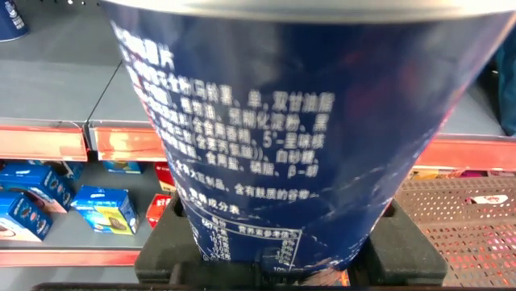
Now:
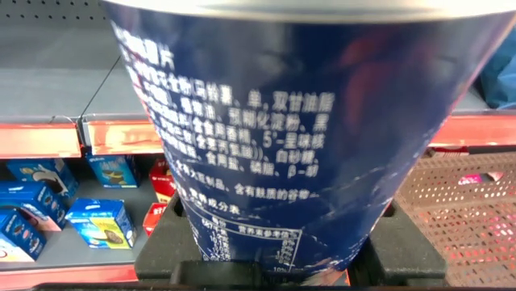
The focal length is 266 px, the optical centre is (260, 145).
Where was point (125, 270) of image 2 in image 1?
[127, 254]
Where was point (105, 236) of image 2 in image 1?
[109, 222]
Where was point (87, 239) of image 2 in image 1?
[92, 224]
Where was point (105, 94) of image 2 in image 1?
[112, 96]
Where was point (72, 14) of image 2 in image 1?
out of view
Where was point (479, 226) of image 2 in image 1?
[478, 246]
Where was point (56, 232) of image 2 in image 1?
[61, 214]
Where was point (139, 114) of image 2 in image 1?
[145, 122]
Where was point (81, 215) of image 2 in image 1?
[86, 203]
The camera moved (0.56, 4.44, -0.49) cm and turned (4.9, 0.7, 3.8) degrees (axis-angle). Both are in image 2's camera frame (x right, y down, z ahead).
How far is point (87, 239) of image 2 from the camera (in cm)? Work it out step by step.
Same point in image 1: (92, 224)
Lens distortion: small
With the camera's turn undone = (92, 224) rotated by (-4.9, -0.7, -3.8) degrees = (89, 262)
Parallax in y = 262 - 239 = 23 px
Pixels from centre = 262 - 145 = 117 px
Depth = (focal length · move down - pixels from centre · move ahead) / parallax = (266 · 4.44 - 117 · (-0.49)) / 23 = (1181.04 - (-57.33)) / 23 = 1238.37 / 23 = 53.8 cm
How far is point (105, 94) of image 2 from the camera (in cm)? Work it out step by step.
Same point in image 1: (112, 96)
Lens distortion: small
With the camera's turn undone = (112, 96) rotated by (-4.9, -0.7, -3.8) degrees = (107, 129)
Parallax in y = 129 - 94 = 35 px
Pixels from centre = 129 - 145 = -16 px
Depth = (focal length · move down - pixels from centre · move ahead) / parallax = (266 · 4.44 - (-16) · (-0.49)) / 35 = (1181.04 - 7.84) / 35 = 1173.2 / 35 = 33.5 cm
